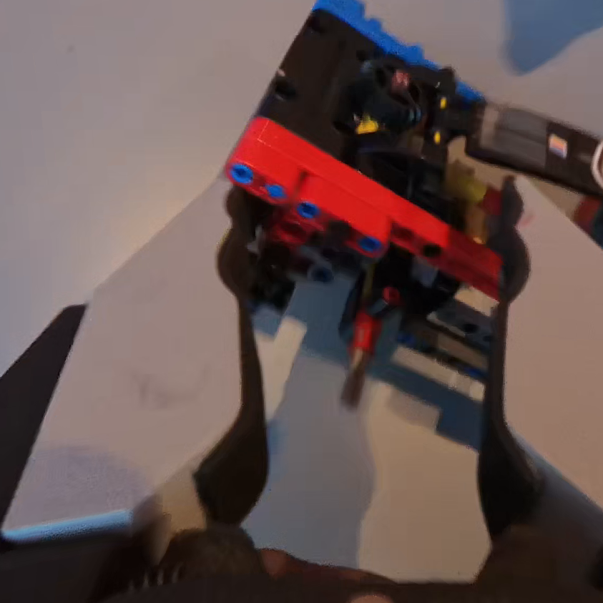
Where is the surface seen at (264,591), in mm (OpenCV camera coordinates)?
(-3, 26, 57)

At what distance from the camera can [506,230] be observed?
116mm

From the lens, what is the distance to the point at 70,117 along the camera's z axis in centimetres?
18.6

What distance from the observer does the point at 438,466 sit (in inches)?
8.04

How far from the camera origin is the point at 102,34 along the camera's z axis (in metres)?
0.192

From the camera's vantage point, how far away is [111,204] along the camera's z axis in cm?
18.6

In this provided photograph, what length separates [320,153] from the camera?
0.419 ft

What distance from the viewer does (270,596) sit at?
57 mm

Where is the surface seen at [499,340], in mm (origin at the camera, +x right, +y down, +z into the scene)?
(30, 5, 83)

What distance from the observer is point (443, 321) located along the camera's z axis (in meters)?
0.161

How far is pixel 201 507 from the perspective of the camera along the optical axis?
0.074 metres
